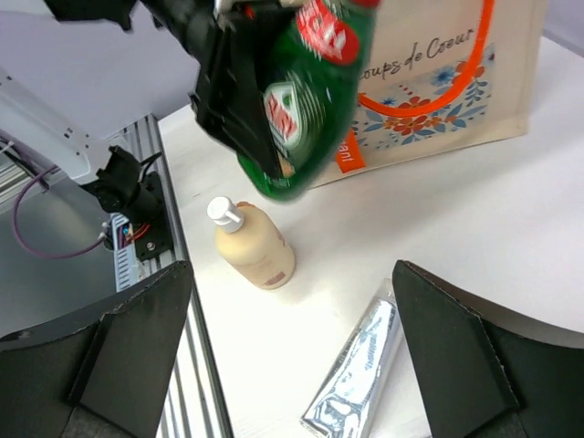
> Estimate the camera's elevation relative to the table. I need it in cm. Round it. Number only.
46
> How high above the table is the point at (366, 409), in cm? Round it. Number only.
2
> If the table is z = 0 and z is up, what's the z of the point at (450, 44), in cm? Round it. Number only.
18
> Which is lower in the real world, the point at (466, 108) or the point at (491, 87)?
point at (466, 108)
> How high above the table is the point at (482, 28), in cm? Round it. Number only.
20
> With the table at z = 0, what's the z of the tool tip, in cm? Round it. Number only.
33
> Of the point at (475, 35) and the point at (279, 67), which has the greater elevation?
point at (279, 67)
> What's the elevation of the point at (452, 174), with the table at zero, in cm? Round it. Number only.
0
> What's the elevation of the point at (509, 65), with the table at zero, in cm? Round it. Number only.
12
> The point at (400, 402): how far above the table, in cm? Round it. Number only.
0
